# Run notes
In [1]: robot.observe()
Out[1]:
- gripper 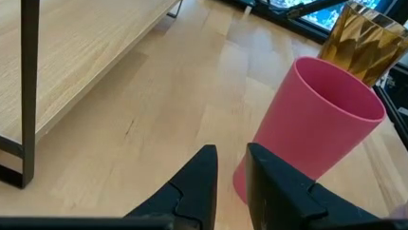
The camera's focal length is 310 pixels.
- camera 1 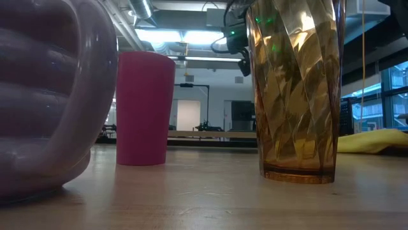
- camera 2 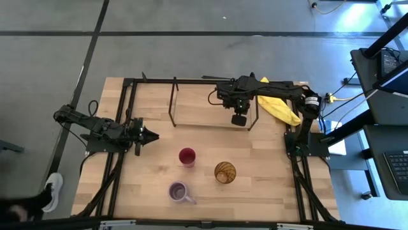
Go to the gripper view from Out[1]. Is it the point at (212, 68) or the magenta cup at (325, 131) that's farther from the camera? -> point at (212, 68)
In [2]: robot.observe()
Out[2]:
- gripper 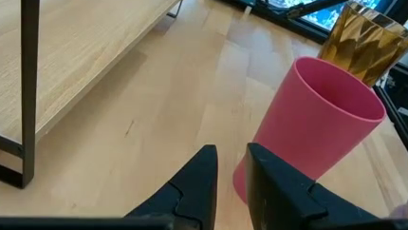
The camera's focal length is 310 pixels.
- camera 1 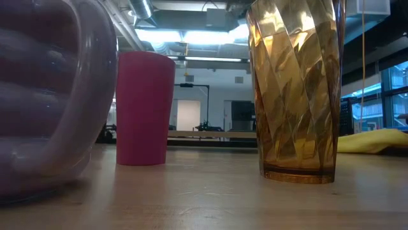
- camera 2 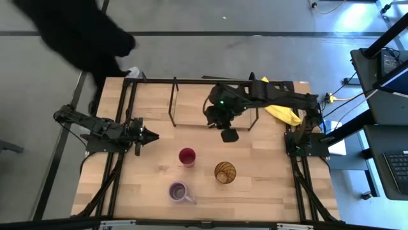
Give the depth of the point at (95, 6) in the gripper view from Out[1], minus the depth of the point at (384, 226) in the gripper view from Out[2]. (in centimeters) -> 33.3
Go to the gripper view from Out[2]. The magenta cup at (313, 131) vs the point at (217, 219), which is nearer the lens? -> magenta cup at (313, 131)
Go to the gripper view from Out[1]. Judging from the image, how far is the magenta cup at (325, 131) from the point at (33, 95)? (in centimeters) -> 18.6
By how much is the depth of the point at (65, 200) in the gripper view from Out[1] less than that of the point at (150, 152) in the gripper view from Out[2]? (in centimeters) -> 6.6
